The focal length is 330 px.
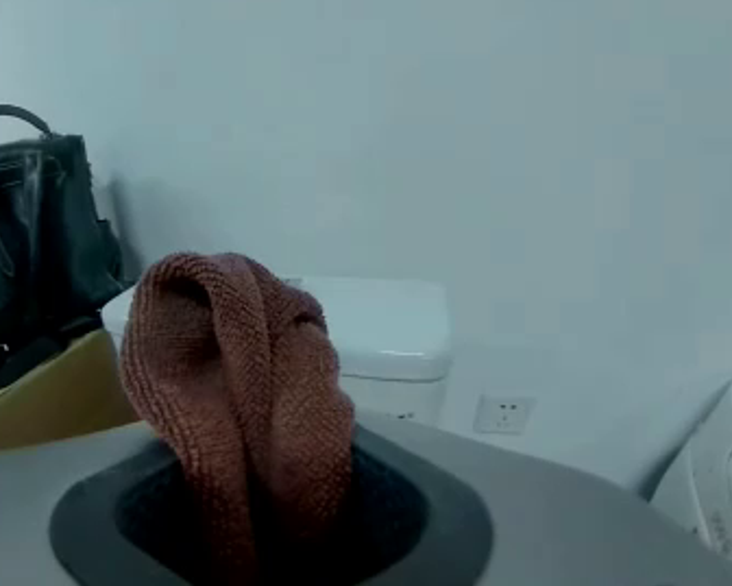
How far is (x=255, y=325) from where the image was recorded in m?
0.08

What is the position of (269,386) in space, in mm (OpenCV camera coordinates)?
(-22, 23, 77)

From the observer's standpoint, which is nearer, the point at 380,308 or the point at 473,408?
the point at 380,308

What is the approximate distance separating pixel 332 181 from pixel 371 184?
0.164ft

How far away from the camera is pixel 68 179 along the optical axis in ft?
1.09

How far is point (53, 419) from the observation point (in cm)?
30.8

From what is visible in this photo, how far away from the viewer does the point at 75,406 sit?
0.34 m

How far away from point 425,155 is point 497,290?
0.638ft

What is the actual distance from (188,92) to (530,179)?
1.541ft

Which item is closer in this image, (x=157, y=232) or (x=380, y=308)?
(x=380, y=308)

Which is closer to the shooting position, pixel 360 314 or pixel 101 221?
pixel 360 314

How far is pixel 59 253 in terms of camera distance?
33.6 cm

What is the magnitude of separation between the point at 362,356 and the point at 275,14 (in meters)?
0.41

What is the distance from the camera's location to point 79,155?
13.25 inches

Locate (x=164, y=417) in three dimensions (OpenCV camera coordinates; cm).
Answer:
(-4.5, 3.1, 6.6)

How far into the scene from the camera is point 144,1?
0.30 m

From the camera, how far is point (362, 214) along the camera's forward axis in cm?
41.3

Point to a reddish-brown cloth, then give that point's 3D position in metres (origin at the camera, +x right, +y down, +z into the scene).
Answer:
(240, 347), at (-0.029, 0.014, 0.075)
